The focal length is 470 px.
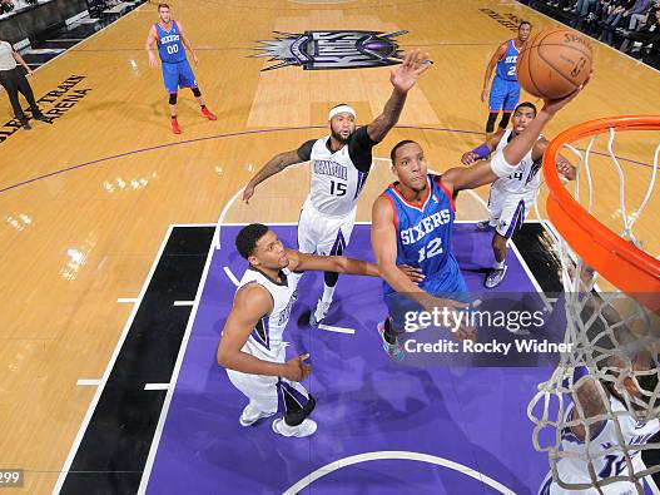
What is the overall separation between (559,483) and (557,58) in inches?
90.5

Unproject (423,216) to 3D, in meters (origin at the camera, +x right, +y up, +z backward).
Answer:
(0.65, 0.22, -3.29)

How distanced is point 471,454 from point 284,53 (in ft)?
38.5

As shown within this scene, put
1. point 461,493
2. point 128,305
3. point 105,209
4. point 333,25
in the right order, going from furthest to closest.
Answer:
point 333,25, point 105,209, point 128,305, point 461,493

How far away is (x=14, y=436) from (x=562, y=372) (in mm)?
3971

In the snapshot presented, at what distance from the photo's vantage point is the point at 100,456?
3.46 meters

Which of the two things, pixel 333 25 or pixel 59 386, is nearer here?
pixel 59 386

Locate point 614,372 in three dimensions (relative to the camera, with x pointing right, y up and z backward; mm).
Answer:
(1393, -614, -2332)

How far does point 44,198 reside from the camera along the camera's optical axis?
6544 millimetres

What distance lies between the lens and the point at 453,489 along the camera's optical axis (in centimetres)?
324

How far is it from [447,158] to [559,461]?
17.8ft

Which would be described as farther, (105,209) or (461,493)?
(105,209)

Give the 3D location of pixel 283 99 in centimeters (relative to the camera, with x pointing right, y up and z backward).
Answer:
(-97, 307, -974)

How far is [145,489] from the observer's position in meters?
3.25

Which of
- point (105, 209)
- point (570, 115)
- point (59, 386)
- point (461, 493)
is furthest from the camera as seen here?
point (570, 115)

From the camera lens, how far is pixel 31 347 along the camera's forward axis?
436 cm

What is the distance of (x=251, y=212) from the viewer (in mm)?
6202

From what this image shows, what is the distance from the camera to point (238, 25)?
51.1 ft

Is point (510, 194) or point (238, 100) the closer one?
point (510, 194)

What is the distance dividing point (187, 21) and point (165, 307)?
47.2 feet

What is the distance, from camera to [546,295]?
4.82 metres

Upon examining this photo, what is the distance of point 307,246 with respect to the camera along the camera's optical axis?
437cm

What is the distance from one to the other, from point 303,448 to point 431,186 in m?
2.14
